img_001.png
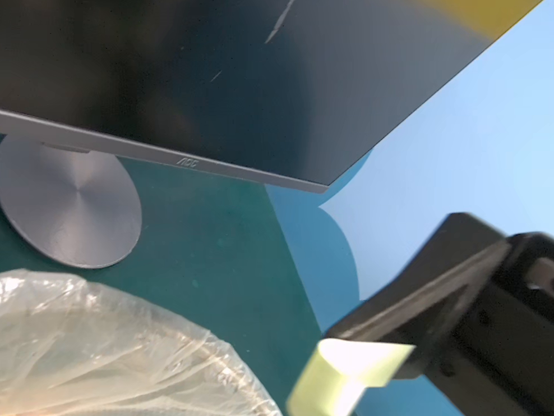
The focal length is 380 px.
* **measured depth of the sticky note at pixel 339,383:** 12 cm.
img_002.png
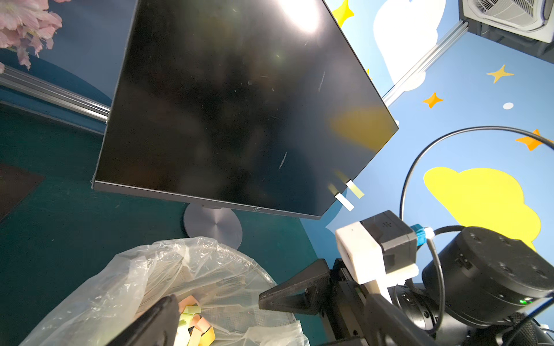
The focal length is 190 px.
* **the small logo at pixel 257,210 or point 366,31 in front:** The small logo at pixel 257,210.
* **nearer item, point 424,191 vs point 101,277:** Point 101,277.
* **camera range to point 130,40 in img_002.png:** 20 cm.
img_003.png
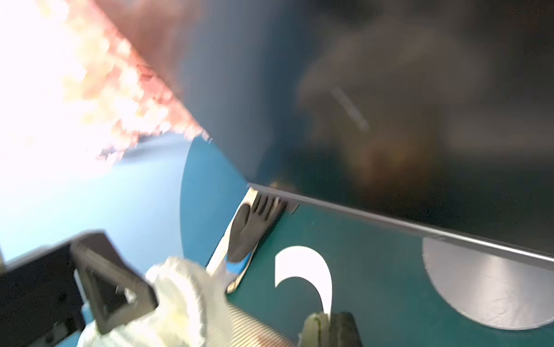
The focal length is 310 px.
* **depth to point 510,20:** 12 cm.
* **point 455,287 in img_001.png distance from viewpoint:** 14 cm.
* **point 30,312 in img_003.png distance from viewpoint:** 21 cm.
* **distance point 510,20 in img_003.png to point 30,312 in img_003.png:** 30 cm.
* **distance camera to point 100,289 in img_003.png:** 24 cm.
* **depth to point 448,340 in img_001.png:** 16 cm.
